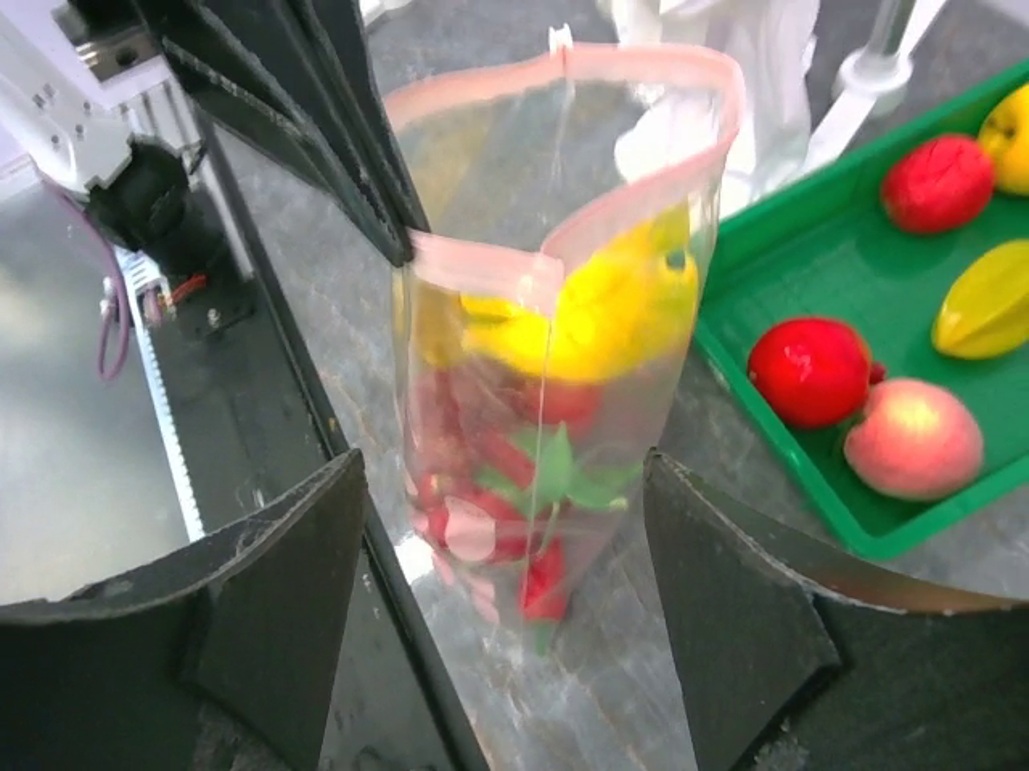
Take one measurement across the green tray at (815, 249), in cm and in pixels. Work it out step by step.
True size ≈ 25.2 cm
Opposite edges: (839, 160), (1019, 485)
Size in the image = √((1019 − 839)² + (485 − 160)²) = 372 px
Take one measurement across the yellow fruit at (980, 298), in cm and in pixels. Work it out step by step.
True size ≈ 7.0 cm
Opposite edges: (980, 256), (980, 358)
Size in the image = 358 − 256 = 102 px
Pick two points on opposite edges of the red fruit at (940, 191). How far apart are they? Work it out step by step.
True size ≈ 6.5 cm
Opposite edges: (918, 146), (958, 225)
Size in the image = √((958 − 918)² + (225 − 146)²) = 89 px
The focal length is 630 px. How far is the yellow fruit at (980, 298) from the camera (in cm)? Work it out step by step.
Distance from the camera = focal length × true size / size in the image = 630 × 7.0 / 102 = 43.2 cm
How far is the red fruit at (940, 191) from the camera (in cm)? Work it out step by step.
Distance from the camera = focal length × true size / size in the image = 630 × 6.5 / 89 = 46.0 cm
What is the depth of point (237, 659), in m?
0.08
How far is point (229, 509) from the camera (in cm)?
50.7
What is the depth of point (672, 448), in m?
0.46
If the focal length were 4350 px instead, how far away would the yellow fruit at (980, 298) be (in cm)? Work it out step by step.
Distance from the camera = focal length × true size / size in the image = 4350 × 7.0 / 102 = 298.5 cm
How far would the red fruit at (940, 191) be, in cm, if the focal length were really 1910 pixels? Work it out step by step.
Distance from the camera = focal length × true size / size in the image = 1910 × 6.5 / 89 = 139.5 cm
